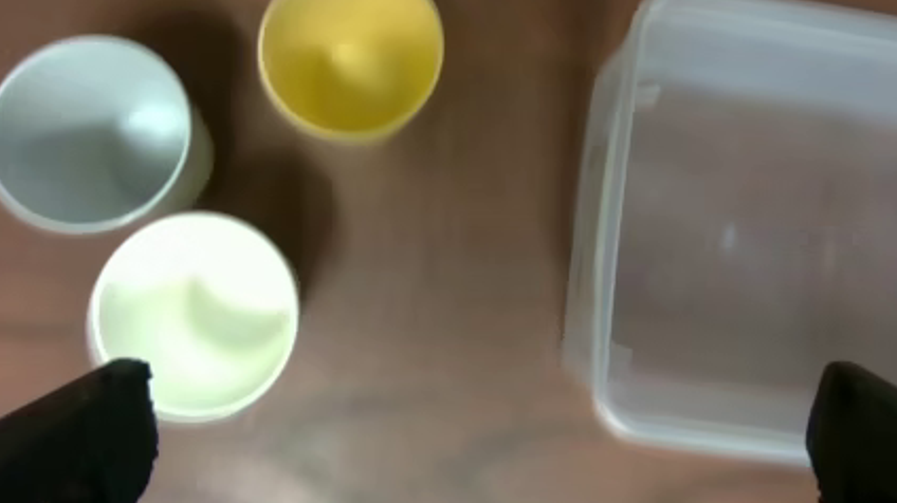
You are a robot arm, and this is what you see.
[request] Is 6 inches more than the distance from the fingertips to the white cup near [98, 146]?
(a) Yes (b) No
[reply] b
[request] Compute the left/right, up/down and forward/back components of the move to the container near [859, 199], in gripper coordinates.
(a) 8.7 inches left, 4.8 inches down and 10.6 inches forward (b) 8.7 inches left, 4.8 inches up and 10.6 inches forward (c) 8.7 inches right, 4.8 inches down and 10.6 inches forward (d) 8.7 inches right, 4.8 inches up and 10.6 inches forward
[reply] c
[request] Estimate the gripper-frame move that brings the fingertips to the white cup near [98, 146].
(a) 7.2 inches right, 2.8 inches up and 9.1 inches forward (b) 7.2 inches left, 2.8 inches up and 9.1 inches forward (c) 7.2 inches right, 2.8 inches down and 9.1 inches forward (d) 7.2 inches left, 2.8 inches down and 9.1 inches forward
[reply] d
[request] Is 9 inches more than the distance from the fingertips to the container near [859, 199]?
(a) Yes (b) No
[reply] b
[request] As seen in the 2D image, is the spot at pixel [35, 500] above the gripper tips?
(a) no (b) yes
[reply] a
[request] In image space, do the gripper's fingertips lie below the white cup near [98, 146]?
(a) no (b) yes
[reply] b
